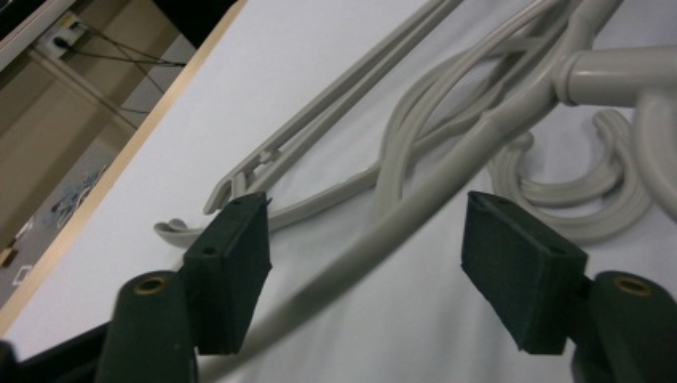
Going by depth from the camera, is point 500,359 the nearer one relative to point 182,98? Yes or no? Yes.
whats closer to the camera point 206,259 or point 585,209 Point 206,259.
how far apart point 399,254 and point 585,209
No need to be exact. ~9cm.
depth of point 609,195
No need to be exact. ~16cm.
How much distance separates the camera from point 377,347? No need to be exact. ~17cm.
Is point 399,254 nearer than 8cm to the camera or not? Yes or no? No.
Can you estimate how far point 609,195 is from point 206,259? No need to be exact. ~18cm.
